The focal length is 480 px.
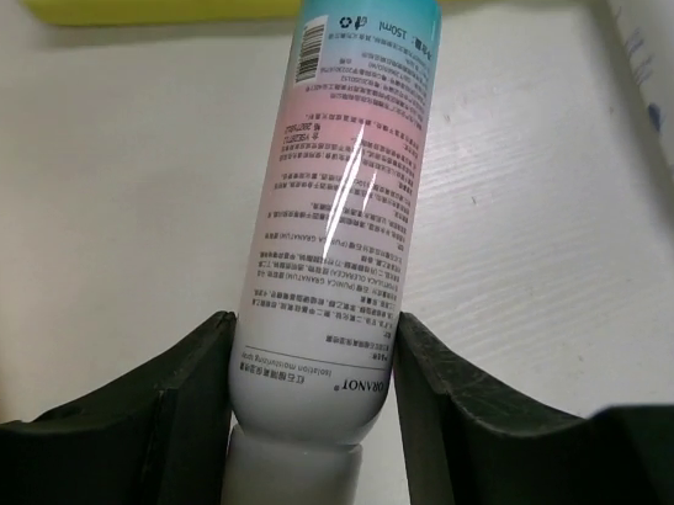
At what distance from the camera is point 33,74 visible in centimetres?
24.9

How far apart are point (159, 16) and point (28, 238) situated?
0.128 m

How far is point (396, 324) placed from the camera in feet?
0.429

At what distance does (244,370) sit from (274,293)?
0.020 meters

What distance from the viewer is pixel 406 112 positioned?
13.3 centimetres

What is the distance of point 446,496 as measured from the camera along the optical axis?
72mm

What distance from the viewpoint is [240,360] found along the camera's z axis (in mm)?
120

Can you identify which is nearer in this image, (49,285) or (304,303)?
(304,303)

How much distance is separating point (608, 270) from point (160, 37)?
0.257 meters

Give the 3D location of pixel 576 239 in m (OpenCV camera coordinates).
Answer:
(0.120, -0.006, 0.241)

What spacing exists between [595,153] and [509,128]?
0.151 feet

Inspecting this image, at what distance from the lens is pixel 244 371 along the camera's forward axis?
0.118m

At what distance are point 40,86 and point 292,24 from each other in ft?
0.439

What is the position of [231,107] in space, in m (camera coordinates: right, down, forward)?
(-0.054, -0.074, 0.248)

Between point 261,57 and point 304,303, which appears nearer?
point 304,303

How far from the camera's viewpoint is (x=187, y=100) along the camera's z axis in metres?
0.248

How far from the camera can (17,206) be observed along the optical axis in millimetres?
241

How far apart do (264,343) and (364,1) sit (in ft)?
0.312

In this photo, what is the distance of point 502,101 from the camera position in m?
0.250

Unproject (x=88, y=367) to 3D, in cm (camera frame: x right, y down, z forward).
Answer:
(-12.1, 5.6, 23.1)
